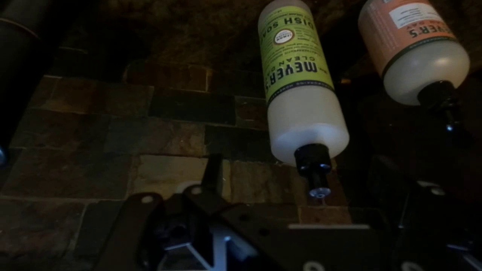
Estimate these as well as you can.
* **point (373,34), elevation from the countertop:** 0.06 metres
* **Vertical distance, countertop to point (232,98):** 0.05 metres
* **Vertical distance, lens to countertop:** 0.30 metres
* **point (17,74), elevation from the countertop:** 0.15 metres
